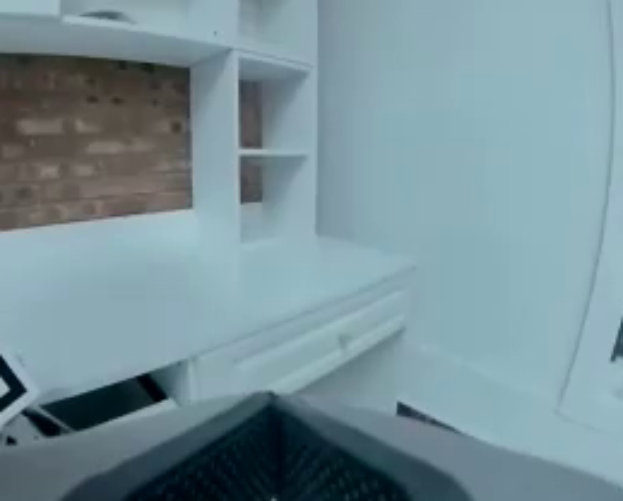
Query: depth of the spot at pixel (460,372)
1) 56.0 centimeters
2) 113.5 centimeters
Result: 2) 113.5 centimeters
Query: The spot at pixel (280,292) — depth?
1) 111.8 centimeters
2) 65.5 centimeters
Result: 2) 65.5 centimeters
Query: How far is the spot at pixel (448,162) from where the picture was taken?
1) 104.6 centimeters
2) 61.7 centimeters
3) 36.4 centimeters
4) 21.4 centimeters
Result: 1) 104.6 centimeters
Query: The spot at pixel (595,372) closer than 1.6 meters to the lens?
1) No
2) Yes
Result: 2) Yes
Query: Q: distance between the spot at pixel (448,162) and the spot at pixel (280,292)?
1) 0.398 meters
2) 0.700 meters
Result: 2) 0.700 meters
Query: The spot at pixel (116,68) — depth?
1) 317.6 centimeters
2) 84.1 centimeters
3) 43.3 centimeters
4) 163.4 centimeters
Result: 2) 84.1 centimeters
